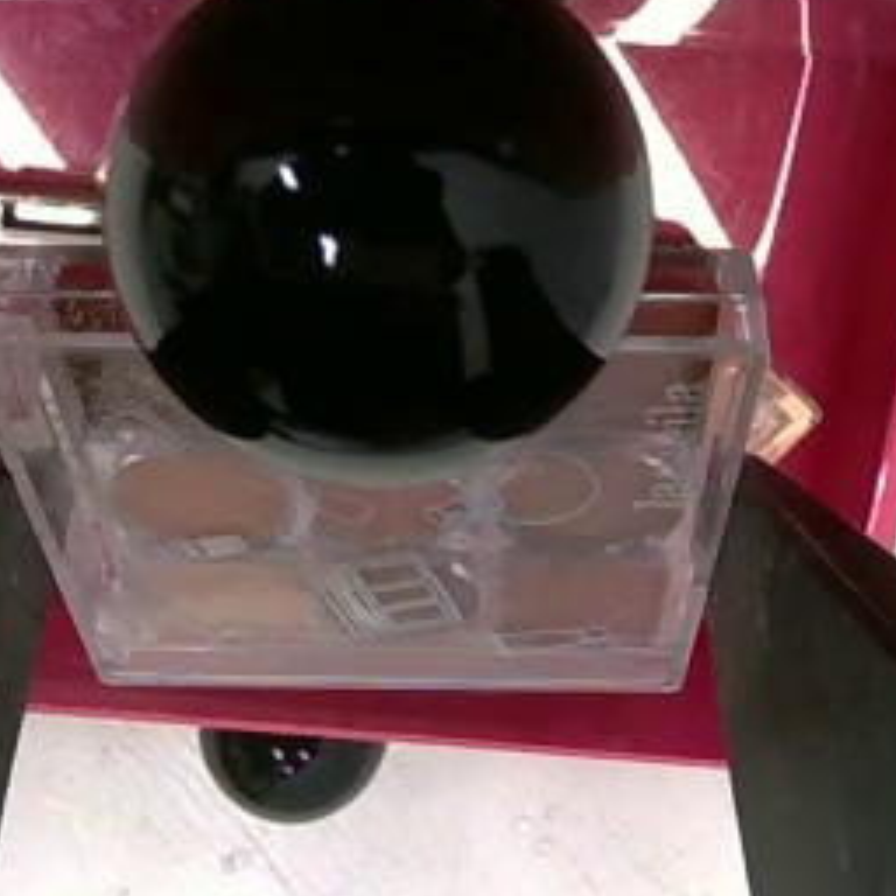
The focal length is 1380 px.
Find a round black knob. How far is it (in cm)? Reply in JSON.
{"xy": [376, 208], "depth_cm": 6.8}
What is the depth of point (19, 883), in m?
0.09
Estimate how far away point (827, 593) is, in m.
0.10
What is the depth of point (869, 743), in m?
0.07
